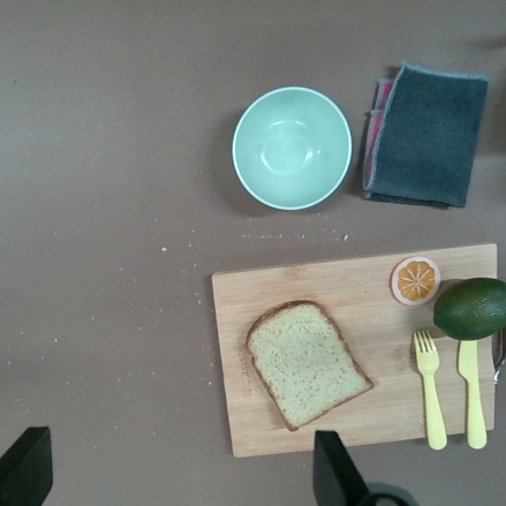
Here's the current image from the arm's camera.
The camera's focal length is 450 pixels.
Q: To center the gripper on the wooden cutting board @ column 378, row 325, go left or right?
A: From what I can see, right.
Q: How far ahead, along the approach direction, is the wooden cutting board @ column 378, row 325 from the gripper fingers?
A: About 0.355 meters along the axis.
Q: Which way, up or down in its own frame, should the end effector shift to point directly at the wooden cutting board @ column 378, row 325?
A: Move down.
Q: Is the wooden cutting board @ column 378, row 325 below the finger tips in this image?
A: No.
